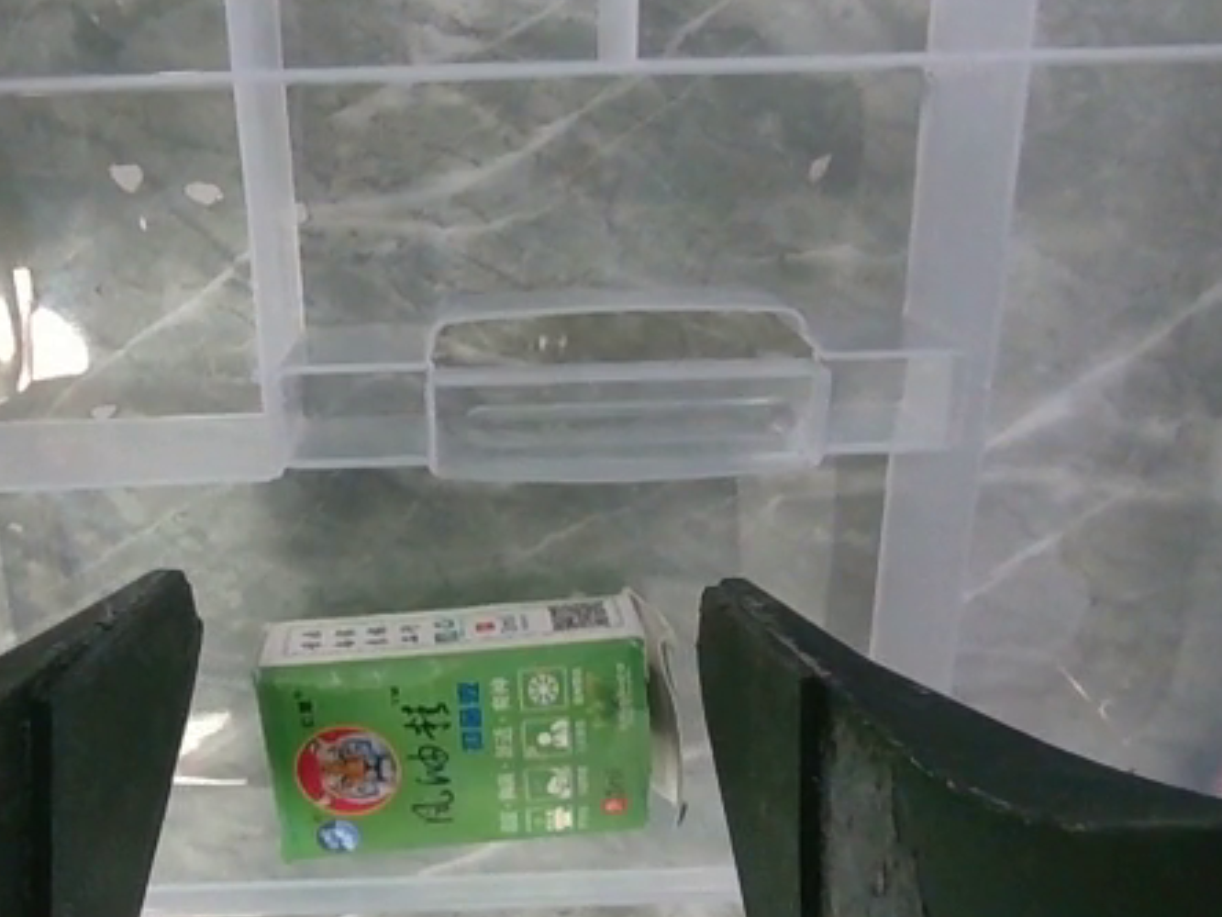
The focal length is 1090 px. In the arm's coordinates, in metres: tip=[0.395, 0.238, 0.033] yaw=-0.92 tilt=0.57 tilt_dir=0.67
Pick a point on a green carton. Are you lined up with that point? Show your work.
Green carton: at (488, 722)
Spot straight below the gripper: (470, 526)
Gap right in the image ~ 0.003 m
Gap up in the image ~ -0.021 m
Image right, in the arm's axes = (cos(yaw), sin(yaw)) = (cos(-0.92), sin(-0.92)) = (0.606, -0.796)
Image up, in the arm's axes = (-sin(yaw), cos(yaw)) = (0.796, 0.606)
Move = gap right * image right + gap up * image up = 0.003 * (0.606, -0.796) + (-0.021) * (0.796, 0.606) = (-0.015, -0.015) m
Goal = tip + move = (0.395, 0.238) + (-0.015, -0.015) = (0.380, 0.223) m
Distance to move = sqrt((-0.015)**2 + (-0.015)**2) = 0.021 m
Lined up (within 0.02 m)? 0.021 >= 0.02, so no
